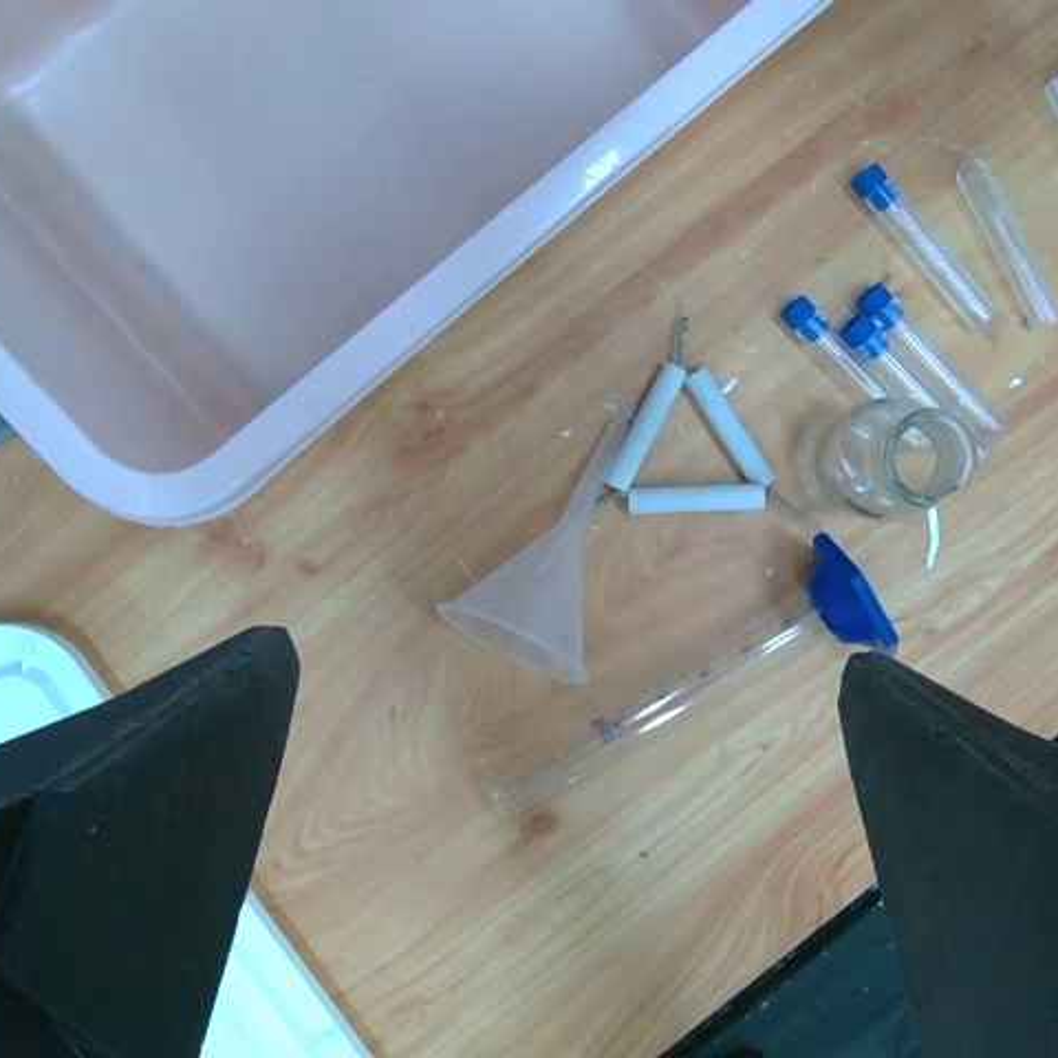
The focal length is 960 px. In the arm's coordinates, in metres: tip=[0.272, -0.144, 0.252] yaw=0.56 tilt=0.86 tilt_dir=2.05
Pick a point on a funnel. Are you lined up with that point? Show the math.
Funnel: at (514, 611)
Where the gripper would land if lowered straight down: (519, 578)
Offset right in the picture ≈ -0.002 m
Offset up in the picture ≈ -0.011 m
Picture right, in the arm's axes = (cos(yaw), sin(yaw)) = (cos(0.56), sin(0.56)) = (0.847, 0.531)
Picture up, in the arm's axes = (-sin(yaw), cos(yaw)) = (-0.531, 0.847)
Move = offset right × picture right + offset up × picture up = -0.002 × (0.847, 0.531) + (-0.011) × (-0.531, 0.847) = (0.004, -0.010) m
Target = tip + move = (0.272, -0.144) + (0.004, -0.010) = (0.276, -0.154) m
Length of the move = √(0.004² + (-0.010)²) = 0.011 m
Lined up (within 0.02 m)? 0.011 < 0.02, so yes
